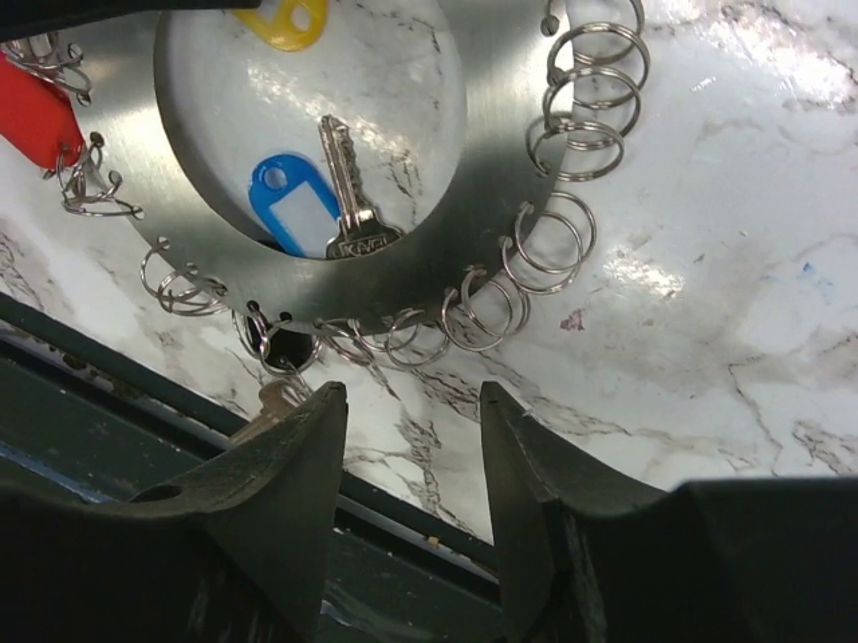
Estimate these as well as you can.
width of the blue tag at [299, 227]? -> 30 millimetres
Not the pixel distance, the real one: how far is the yellow tag at [278, 32] from the silver key at [365, 235]? -> 59 millimetres
